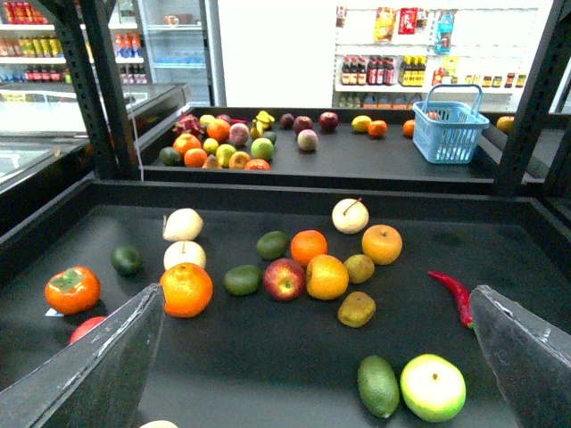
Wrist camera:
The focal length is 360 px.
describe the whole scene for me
it looks like a small shop or a mock-up of one, with fruit and veg scattered over a dark display surface in front. more produce is piled on another dark surface behind it, and shelves of drinks and packaged goods line the back. two gripper fingers poke in from the left and right edges.
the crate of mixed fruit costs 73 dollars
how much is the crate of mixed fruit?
73 dollars
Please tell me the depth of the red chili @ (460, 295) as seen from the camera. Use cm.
66.8
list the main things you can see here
assorted fruit and veg, dark display surfaces, a light blue basket, shelves of bottles and packaged goods, and two gripper fingers.
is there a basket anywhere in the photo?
yes, there's a light blue one with a handle toward the back.
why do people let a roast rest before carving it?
resting helps the meat hold on to its juices when it's cut.
